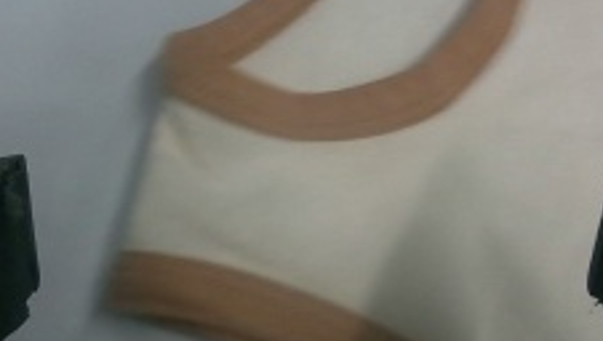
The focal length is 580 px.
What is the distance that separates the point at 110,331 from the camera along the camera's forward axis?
0.371 ft

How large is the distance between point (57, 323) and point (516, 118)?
0.371ft

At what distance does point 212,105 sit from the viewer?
13.1 centimetres

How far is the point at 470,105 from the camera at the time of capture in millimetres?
142

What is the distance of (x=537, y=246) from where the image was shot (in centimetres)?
13.3

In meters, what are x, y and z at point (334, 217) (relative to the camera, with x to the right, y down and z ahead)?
(0.007, 0.010, 0.128)

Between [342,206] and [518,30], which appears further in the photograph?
[518,30]

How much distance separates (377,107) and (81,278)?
0.249 feet

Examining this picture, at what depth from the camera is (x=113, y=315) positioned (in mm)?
114

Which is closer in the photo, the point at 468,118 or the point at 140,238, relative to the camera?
the point at 140,238

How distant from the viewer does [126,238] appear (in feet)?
0.392

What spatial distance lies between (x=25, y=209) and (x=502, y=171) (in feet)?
0.338

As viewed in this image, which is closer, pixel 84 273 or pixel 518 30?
pixel 84 273

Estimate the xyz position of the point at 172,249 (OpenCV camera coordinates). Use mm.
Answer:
(-27, 16, 120)

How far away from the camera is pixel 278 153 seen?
13.1 cm

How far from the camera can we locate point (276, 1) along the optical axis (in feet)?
0.473

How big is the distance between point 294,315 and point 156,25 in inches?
2.97

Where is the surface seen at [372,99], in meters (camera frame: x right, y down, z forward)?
(0.016, -0.017, 0.138)

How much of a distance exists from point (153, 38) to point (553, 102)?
99 mm

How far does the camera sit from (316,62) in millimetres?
140
